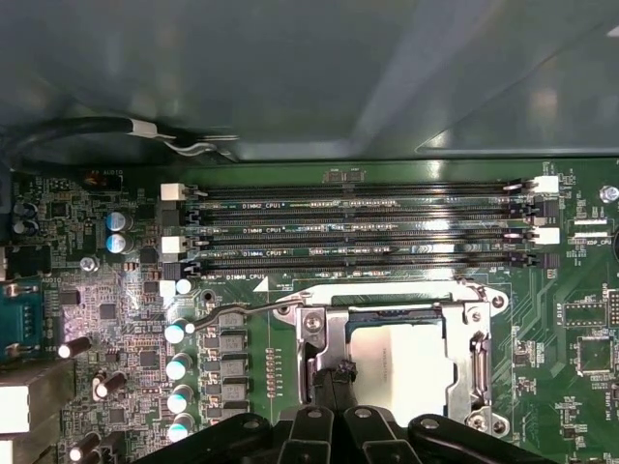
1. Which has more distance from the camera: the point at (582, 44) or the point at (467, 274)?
point at (467, 274)
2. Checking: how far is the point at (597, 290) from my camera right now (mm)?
171
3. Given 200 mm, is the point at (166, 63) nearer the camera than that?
yep
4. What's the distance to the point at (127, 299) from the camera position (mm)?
164
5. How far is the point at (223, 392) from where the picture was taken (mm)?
160
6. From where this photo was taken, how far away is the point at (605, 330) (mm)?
172
